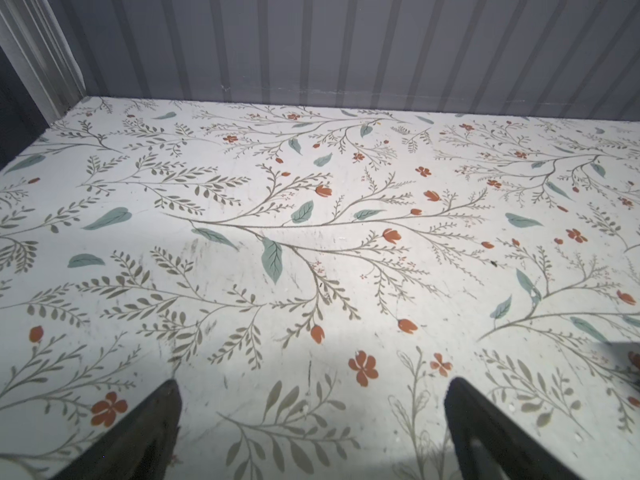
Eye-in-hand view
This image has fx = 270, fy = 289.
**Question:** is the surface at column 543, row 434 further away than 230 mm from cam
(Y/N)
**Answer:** N.

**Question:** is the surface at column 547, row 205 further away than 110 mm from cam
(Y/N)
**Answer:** Y.

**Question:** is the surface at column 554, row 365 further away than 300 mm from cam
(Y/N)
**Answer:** N.

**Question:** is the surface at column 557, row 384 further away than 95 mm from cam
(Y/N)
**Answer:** Y.

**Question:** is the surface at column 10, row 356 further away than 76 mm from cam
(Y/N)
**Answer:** Y.

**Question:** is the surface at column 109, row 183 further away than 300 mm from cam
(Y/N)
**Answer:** N.

